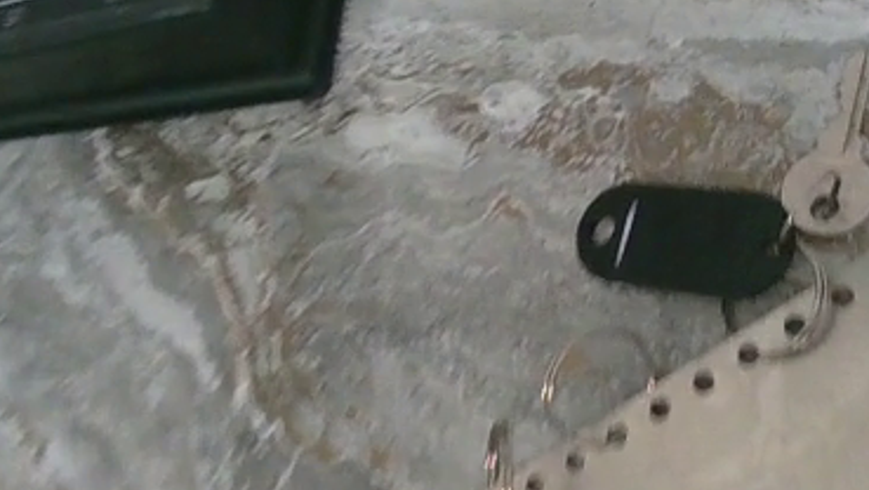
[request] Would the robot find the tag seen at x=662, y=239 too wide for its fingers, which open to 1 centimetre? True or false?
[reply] True
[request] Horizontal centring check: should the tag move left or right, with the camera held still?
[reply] Left
